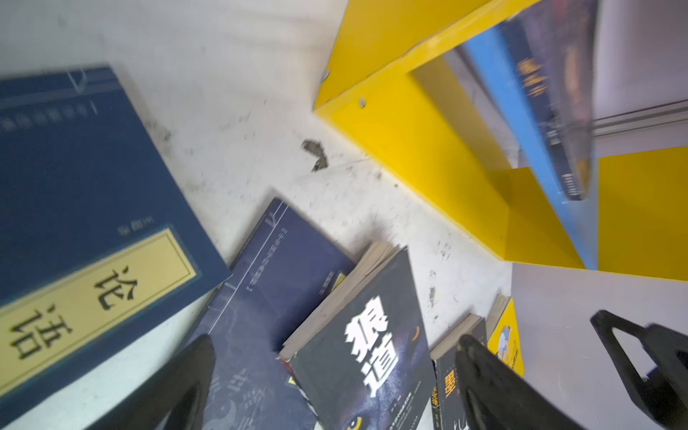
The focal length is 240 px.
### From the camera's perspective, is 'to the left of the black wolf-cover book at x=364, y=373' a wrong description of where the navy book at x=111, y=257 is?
No.

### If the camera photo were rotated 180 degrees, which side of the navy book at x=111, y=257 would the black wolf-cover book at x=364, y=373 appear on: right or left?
Left.

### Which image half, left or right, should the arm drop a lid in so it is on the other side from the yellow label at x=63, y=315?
Right.

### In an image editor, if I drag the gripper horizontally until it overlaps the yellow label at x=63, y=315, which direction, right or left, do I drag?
Left.

